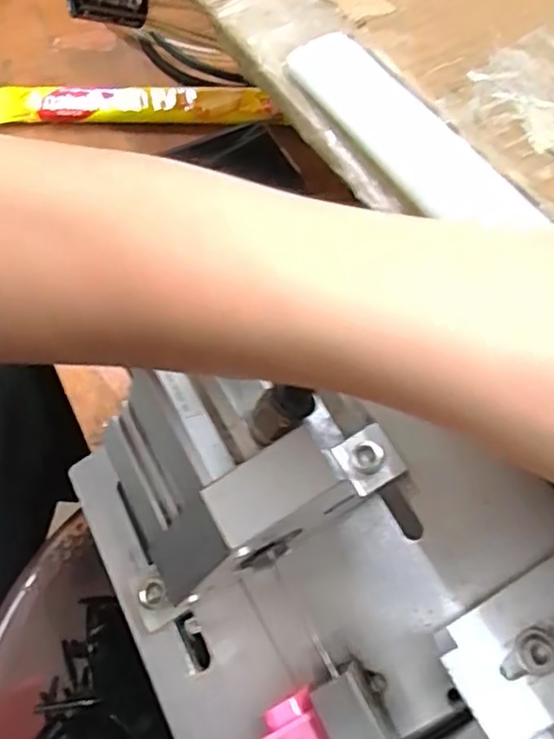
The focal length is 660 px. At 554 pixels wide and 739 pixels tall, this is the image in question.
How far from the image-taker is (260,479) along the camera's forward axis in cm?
19.2

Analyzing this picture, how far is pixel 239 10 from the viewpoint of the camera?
0.819ft

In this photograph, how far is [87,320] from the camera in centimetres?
14.8

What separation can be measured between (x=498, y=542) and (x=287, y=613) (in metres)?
0.078

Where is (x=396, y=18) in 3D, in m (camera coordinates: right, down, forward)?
(0.046, -0.138, 0.243)

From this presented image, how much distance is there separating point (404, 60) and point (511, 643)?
0.664 feet

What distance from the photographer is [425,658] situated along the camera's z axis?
23.4 centimetres

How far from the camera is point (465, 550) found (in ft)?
0.788

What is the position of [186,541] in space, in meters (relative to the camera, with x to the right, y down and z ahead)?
(-0.028, 0.050, 0.204)

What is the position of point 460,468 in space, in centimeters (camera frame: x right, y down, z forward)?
(6.5, 3.3, 24.6)

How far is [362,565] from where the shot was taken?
24.6 centimetres

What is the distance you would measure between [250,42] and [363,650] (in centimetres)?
22.1

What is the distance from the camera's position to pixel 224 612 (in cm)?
25.2

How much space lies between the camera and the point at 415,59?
0.232 metres

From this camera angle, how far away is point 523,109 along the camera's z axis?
0.220 m
